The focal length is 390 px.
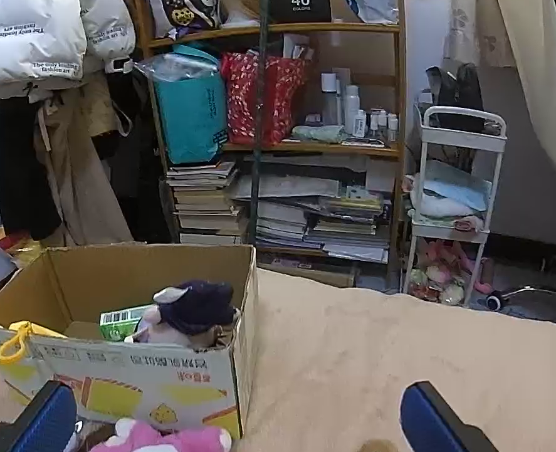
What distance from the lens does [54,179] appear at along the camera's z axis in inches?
40.21

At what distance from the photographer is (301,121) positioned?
3.606 feet

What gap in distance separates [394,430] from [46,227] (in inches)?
43.68

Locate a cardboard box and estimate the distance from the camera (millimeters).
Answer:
(122, 372), 258 millimeters

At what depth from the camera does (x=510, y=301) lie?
1.004 metres

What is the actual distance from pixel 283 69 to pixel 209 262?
72.0 cm

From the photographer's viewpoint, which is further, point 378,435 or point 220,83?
point 220,83

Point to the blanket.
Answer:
[398, 390]

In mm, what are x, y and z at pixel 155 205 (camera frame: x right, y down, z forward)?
(-407, -75, 1257)

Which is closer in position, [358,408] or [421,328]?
[358,408]

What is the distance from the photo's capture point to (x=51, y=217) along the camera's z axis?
1.039 m

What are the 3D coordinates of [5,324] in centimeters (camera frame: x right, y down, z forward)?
(-26.6, 9.0, 30.3)

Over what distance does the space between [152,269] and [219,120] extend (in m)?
0.722

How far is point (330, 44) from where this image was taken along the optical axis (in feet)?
3.668

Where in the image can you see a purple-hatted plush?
(188,312)

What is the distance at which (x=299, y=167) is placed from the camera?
1.124m

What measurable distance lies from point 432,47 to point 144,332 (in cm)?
114.8

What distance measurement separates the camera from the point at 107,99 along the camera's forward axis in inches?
40.94

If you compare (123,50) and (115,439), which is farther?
(123,50)

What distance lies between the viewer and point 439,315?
438 millimetres
